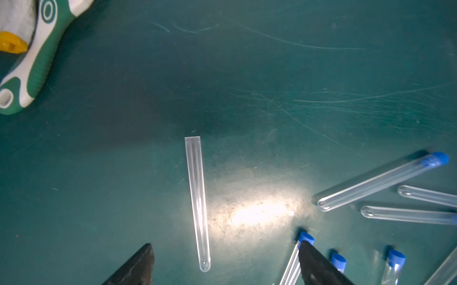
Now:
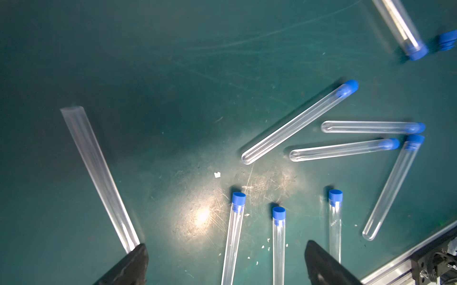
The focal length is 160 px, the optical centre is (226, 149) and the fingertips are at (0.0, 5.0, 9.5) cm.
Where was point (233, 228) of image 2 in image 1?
[291, 264]
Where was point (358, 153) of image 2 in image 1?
[428, 222]
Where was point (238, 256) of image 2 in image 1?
out of view
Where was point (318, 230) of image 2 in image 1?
[368, 284]
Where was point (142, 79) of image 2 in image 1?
[252, 119]
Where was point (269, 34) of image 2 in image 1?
[370, 97]
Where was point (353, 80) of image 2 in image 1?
[443, 153]
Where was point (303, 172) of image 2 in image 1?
[368, 227]
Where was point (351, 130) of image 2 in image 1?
[427, 198]
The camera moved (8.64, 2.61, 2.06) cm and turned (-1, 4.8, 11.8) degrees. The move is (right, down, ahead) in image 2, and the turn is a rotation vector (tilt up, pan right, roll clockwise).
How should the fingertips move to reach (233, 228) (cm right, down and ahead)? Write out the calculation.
Match in image 1: (291, 264)
Lens distortion: small
Corrected for the turn = (291, 264) rotated by (1, -4.8, -11.8) degrees = (296, 242)
Shift in x = 296 - 233 = 63 px
Pixels from centre = 296 - 226 = 70 px
Depth = (focal length · move right - pixels from centre · move ahead) / shift = (160 · 8.64 - 70 · 2.06) / 63 = (1382.4 - 144.2) / 63 = 1238.2 / 63 = 19.7 cm
Right of the camera ≈ 0.9 cm
Down from the camera ≈ 9.1 cm
Offset = (right, down, depth) - fingertips = (0.9, 9.1, 19.7) - (0.0, 5.0, 9.5) = (0.9, 4.1, 10.2) cm
Would closing now pinch that exact spot? no
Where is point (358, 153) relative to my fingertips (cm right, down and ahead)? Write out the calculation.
Match in image 1: (428, 222)
Lens distortion: small
Corrected for the turn = (428, 222) rotated by (1, -4.8, -11.8) degrees = (405, 175)
Shift in x = 405 - 358 = 47 px
Pixels from centre = 405 - 226 = 179 px
Depth = (focal length · move right - pixels from centre · move ahead) / shift = (160 · 8.64 - 179 · 2.06) / 47 = (1382.4 - 368.74) / 47 = 1013.66 / 47 = 21.6 cm
Right of the camera ≈ 17.9 cm
Down from the camera ≈ 0.4 cm
Offset = (right, down, depth) - fingertips = (17.9, 0.4, 21.6) - (0.0, 5.0, 9.5) = (17.9, -4.6, 12.1) cm
Would closing now pinch that exact spot? no
